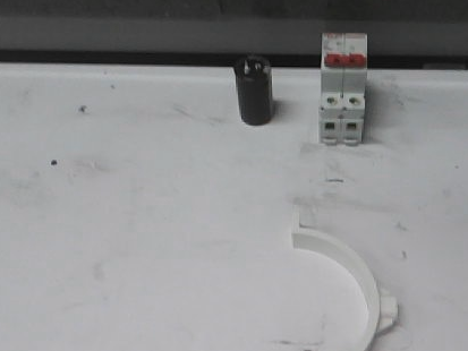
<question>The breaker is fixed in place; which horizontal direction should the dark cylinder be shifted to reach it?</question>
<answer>right</answer>
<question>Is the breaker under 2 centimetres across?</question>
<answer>no</answer>
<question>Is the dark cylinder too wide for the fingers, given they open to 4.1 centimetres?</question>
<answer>no</answer>
